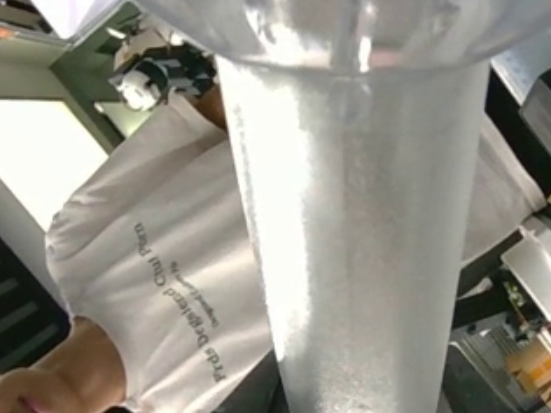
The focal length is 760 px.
[request] Find the distance between pixel (520, 53) and the camera.
[reply] 54 cm
[request] Give me the direct distance from pixel (366, 91) to pixel (58, 174).
[reply] 533 cm
[request] Which one is more distant from the lens: pixel (389, 44) or pixel (408, 275)?
[reply] Pixel (408, 275)
[request] Figure out whether pixel (366, 91) or pixel (58, 174) is nearer the camera.
[reply] Pixel (366, 91)
[request] Depth of pixel (280, 301) from the viewer?
[reply] 10 cm
[request] Checking: how far is pixel (401, 244) from my camera right now?
[reply] 8 cm
[request] Estimate the real-world distance between pixel (520, 53) and pixel (408, 275).
[reply] 50 cm
